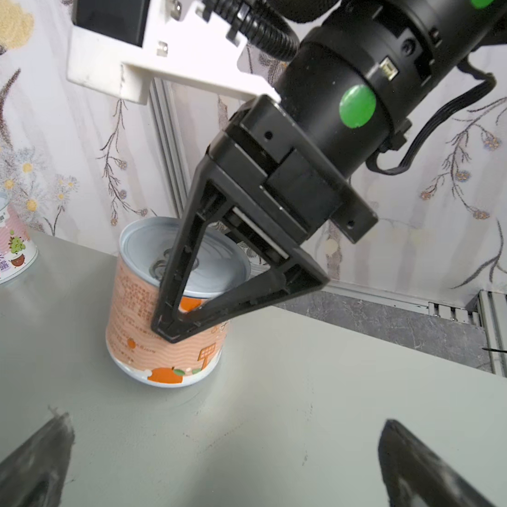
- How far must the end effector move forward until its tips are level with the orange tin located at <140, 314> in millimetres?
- approx. 63 millimetres
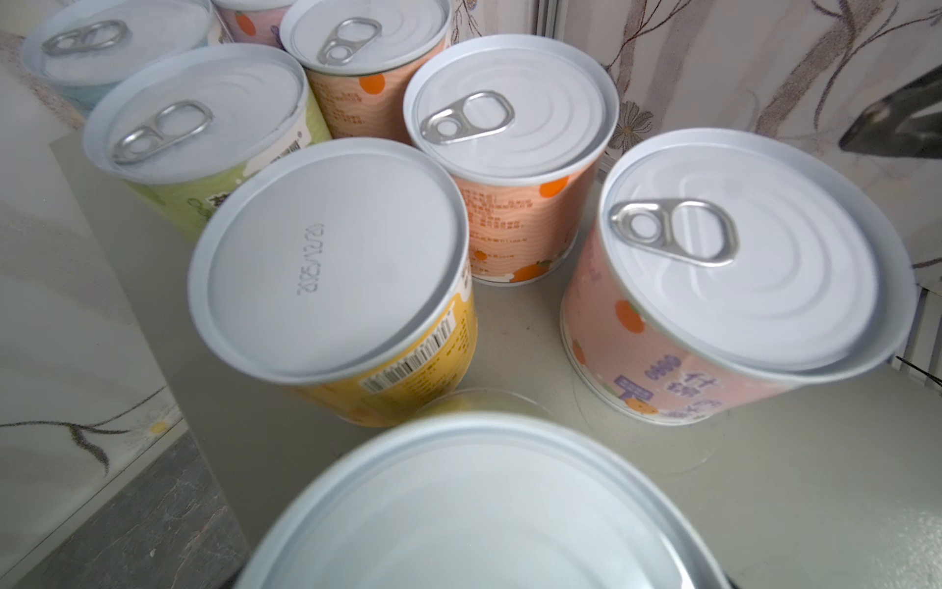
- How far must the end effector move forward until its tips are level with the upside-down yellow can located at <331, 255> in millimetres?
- approx. 24 millimetres
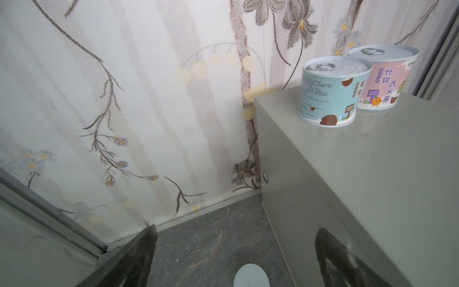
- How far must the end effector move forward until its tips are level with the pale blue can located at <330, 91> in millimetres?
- approx. 128 millimetres
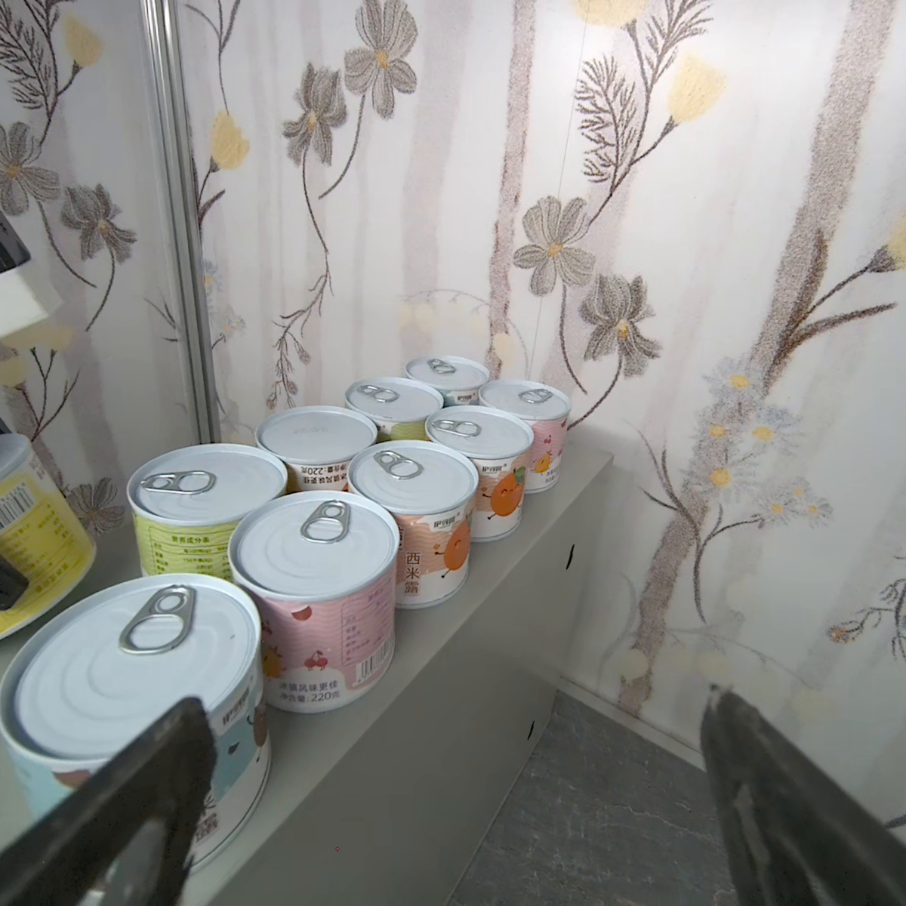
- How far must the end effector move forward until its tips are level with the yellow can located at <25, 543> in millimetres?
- approx. 122 millimetres
